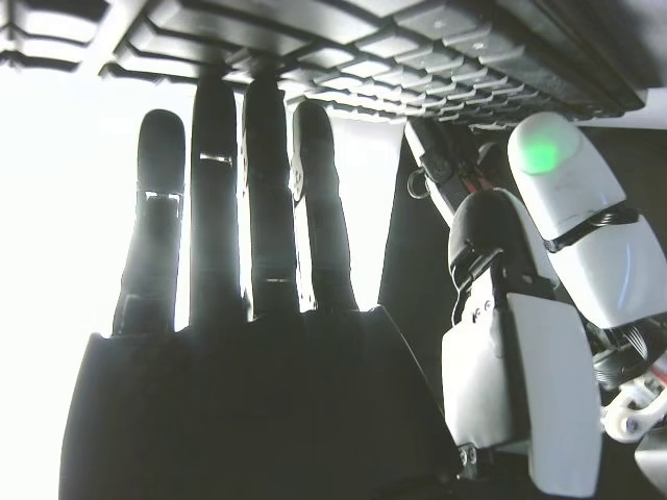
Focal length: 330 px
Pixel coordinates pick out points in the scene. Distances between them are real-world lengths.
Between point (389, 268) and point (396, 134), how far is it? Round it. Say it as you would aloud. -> Twenty centimetres.
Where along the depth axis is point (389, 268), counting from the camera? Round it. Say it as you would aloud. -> Fifty-two centimetres.
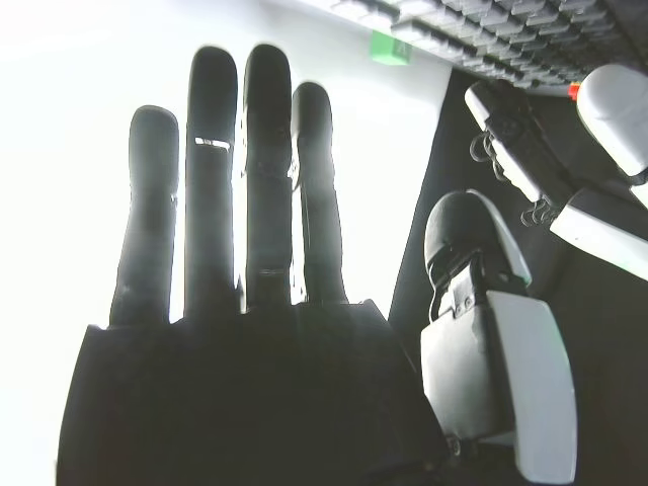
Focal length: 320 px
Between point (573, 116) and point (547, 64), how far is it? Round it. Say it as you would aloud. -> Thirty-six centimetres.
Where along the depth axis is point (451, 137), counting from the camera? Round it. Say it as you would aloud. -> Fifty centimetres.
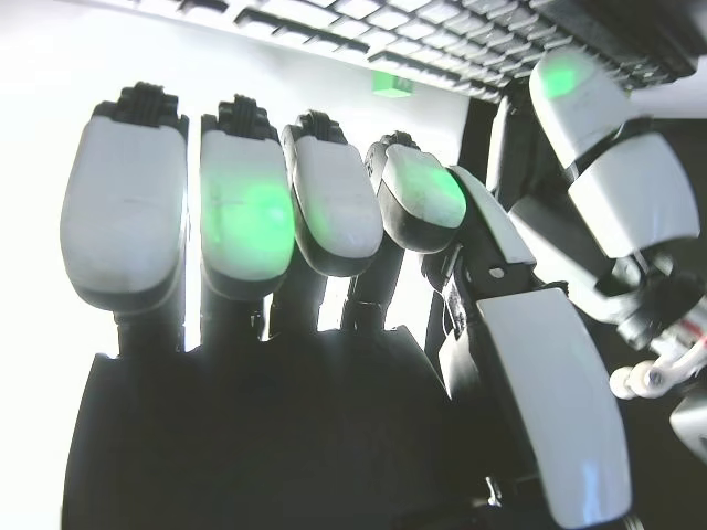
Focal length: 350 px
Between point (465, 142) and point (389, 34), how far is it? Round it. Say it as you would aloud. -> Thirty-nine centimetres.
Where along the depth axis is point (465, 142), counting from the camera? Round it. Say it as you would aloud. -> Fifty-three centimetres.
